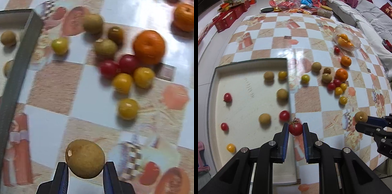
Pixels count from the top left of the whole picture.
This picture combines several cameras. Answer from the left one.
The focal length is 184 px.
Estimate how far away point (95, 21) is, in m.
0.20
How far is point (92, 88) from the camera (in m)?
0.21
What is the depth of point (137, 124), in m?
0.19
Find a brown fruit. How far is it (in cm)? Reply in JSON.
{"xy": [84, 158], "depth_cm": 10.8}
